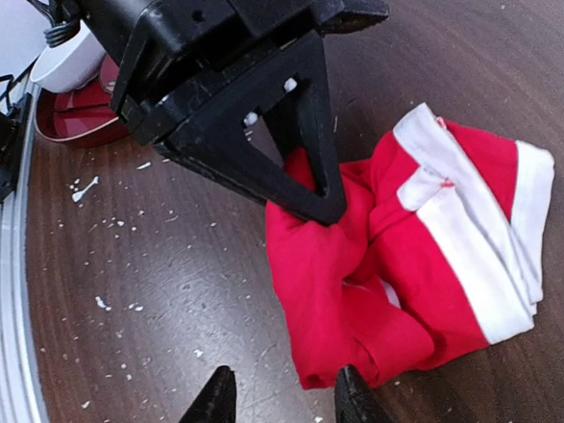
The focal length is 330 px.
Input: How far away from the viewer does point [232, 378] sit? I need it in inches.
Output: Approx. 3.5in
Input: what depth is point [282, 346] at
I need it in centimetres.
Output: Approx. 15.3cm
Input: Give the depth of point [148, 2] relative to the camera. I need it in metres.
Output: Approx. 0.078m
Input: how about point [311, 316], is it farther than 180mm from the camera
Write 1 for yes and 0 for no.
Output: 0
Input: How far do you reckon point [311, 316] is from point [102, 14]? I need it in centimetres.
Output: Approx. 12.5cm
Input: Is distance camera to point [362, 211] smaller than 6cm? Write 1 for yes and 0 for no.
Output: 0
